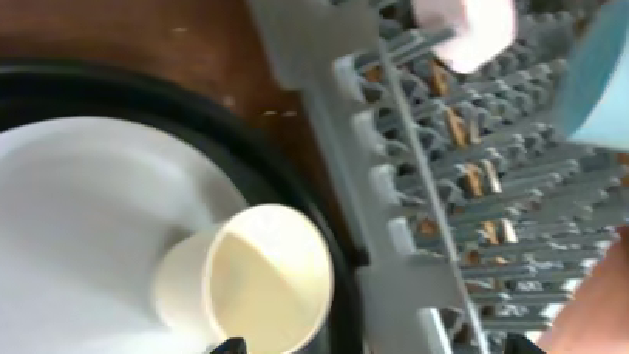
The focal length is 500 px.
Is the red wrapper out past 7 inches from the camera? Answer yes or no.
This photo doesn't show any red wrapper.
Give a pixel on the cream cup, and its distance along the optical axis in inches.
(255, 285), 12.3 inches
